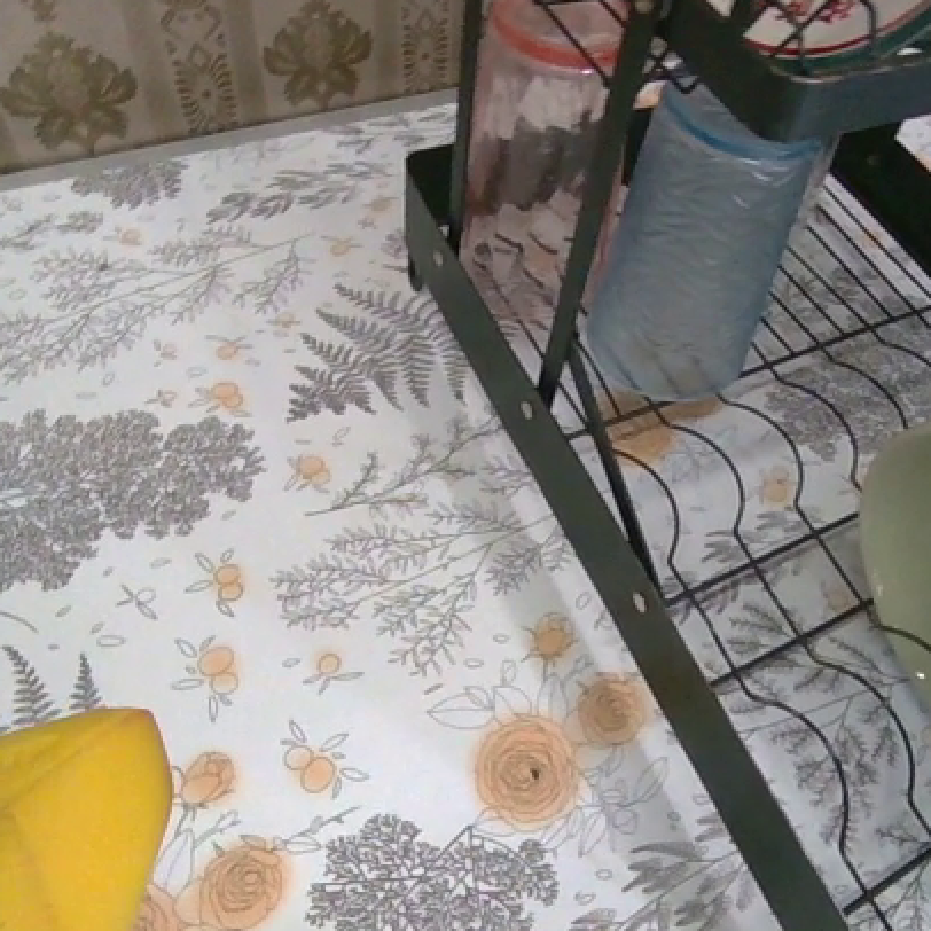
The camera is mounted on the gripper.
Does moving the rack near (705, 512) to the image centre require decreasing its x-coordinate?
A: no
B: yes
=> B: yes
Suppose a toy car drives from the rack near (705, 512) straight to the photo's right side. Does it have to cross the middle of the photo?
A: no
B: yes
=> A: no
